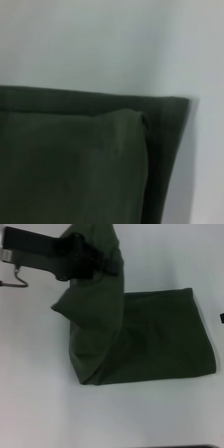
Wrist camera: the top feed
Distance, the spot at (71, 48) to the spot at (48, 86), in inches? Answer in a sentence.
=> The direct distance between the spot at (71, 48) and the spot at (48, 86) works out to 1.6 inches.
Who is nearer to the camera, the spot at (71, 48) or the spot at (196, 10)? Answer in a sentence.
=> For the spot at (71, 48) versus the spot at (196, 10), closer to the camera is the spot at (196, 10).
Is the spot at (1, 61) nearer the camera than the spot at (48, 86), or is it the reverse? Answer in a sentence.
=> In this photo, of the spot at (1, 61) and the spot at (48, 86), the one closer to the camera is the spot at (48, 86).
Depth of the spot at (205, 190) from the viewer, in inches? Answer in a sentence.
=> The camera sees the spot at (205, 190) at a depth of 8.5 inches.
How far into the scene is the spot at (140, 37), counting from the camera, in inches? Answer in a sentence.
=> The camera depth at the spot at (140, 37) is 10.7 inches.
